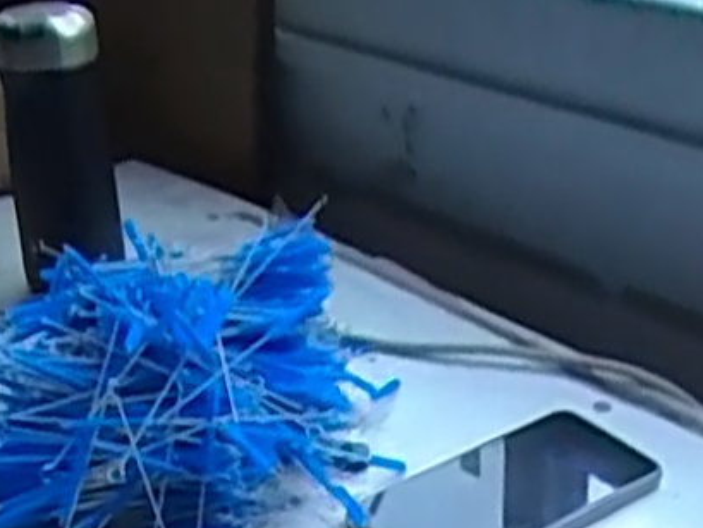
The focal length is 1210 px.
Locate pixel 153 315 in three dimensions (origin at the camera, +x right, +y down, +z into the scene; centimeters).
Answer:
(-10.3, 2.7, 62.3)

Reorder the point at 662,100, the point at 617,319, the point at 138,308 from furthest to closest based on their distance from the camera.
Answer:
the point at 617,319, the point at 662,100, the point at 138,308

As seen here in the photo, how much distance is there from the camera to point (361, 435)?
0.690m

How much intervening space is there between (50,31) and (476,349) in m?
0.346

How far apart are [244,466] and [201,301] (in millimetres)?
103

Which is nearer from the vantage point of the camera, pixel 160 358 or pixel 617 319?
pixel 160 358

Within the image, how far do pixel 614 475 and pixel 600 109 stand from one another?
327mm

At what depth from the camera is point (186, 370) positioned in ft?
1.928

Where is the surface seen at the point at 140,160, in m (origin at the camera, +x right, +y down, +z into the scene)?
(-0.204, -0.099, 1.160)

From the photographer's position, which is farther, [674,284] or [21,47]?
[674,284]

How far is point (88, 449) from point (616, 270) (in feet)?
1.678

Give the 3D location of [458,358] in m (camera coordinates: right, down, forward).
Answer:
(0.070, 0.063, 0.808)

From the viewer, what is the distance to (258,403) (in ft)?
1.902

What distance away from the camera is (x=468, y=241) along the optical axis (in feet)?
3.498

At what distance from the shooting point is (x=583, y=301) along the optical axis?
3.280 feet

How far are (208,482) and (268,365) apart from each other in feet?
0.243

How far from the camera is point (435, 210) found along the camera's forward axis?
1078 mm

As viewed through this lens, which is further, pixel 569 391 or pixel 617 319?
pixel 617 319

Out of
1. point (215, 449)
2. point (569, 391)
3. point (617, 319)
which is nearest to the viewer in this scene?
point (215, 449)

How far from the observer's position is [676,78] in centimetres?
83.8

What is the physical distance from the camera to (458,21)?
1.084 metres

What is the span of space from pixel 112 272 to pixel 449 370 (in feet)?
0.852

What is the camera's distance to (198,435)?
22.28 inches
